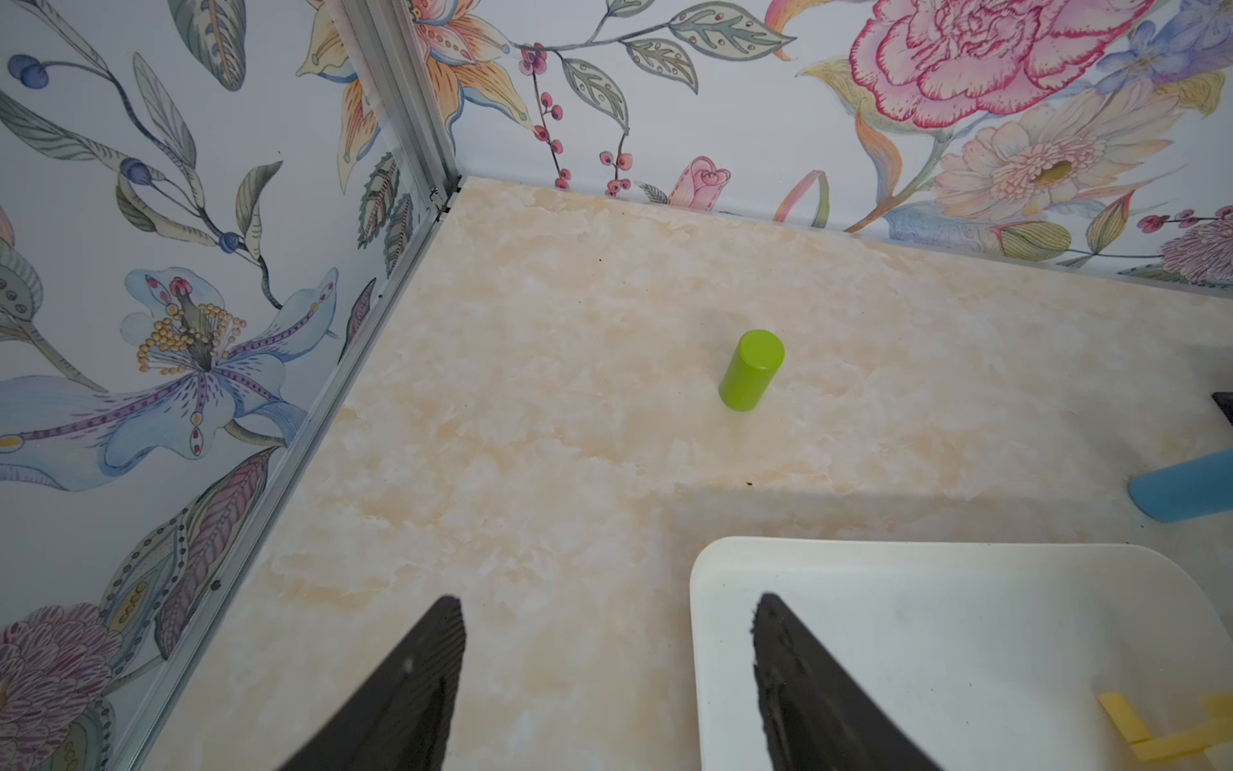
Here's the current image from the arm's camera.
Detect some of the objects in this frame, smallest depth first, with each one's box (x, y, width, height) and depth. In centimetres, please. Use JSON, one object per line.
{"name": "white plastic tray", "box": [690, 538, 543, 233], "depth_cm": 24.4}
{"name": "green cylinder", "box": [719, 330, 66, 82], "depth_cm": 27.4}

